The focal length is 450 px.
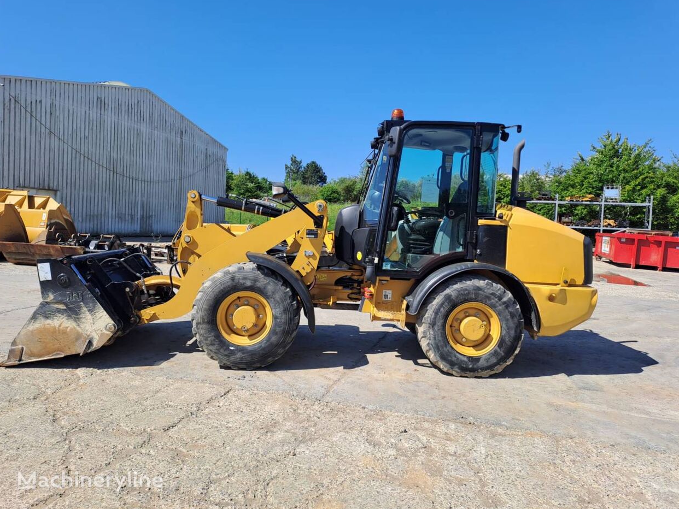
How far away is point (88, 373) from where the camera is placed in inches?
164

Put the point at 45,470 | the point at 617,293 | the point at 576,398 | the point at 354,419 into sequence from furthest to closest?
the point at 617,293 → the point at 576,398 → the point at 354,419 → the point at 45,470

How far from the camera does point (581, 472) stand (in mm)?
2849

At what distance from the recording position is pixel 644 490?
8.78 feet

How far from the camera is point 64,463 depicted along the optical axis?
2670mm

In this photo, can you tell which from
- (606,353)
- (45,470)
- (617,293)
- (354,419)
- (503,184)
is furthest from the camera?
(503,184)

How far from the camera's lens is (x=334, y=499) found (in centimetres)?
246

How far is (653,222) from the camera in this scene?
27.4 m

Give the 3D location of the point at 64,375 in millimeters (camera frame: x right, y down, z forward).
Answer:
(-2503, 1102, 4072)

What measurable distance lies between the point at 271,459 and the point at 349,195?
32441 millimetres

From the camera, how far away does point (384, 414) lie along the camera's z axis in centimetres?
356

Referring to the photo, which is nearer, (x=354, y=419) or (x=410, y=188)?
(x=354, y=419)

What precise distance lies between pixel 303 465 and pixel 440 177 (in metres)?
3.14

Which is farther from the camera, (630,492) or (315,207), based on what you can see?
(315,207)

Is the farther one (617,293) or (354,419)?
(617,293)

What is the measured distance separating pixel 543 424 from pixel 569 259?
1814 mm

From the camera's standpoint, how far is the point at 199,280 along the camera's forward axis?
462 centimetres

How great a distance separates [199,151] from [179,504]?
2649 cm

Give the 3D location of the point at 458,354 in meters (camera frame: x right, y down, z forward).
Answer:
(1.18, 0.99, 4.44)

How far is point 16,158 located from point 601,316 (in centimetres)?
1992

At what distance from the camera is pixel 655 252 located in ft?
57.5

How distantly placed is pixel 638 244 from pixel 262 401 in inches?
742

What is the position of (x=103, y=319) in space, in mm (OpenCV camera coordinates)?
(-2259, 618, 4271)
